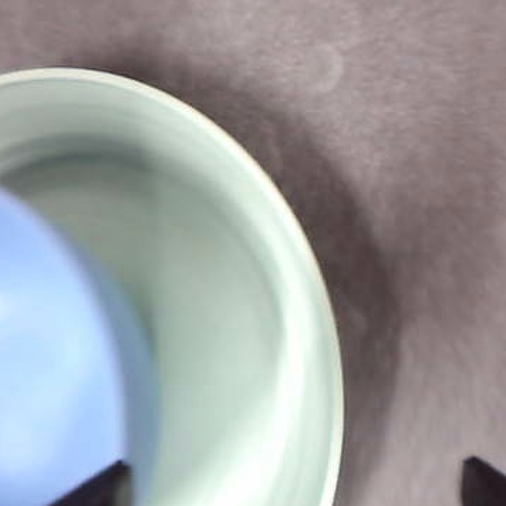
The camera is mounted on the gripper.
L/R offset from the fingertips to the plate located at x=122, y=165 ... 6 cm left
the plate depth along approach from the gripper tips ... 12 cm
